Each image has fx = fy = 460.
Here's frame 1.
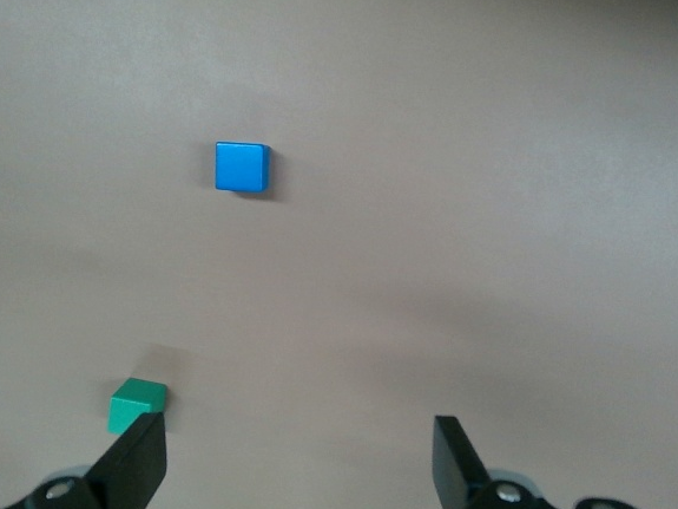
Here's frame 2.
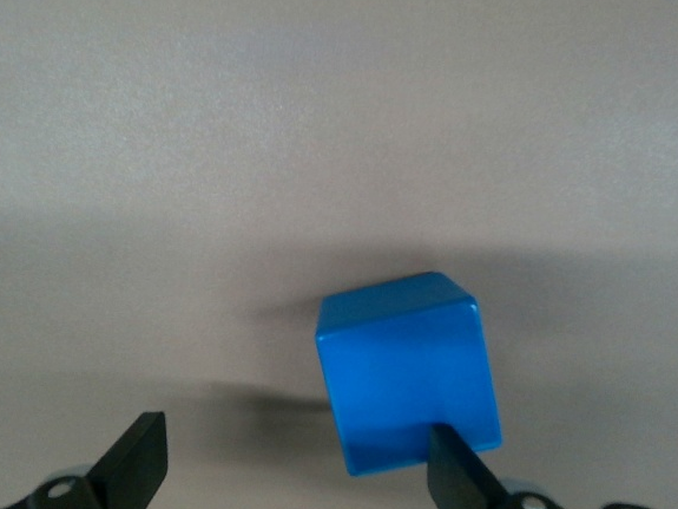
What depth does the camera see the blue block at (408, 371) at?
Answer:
0.140 m
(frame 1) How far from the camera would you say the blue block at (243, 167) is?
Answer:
0.484 m
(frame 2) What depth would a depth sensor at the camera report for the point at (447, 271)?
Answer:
0.181 m
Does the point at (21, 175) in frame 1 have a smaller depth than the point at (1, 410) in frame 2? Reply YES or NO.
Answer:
NO
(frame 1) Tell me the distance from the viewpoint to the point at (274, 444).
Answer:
0.598 m
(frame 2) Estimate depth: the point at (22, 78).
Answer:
0.170 m
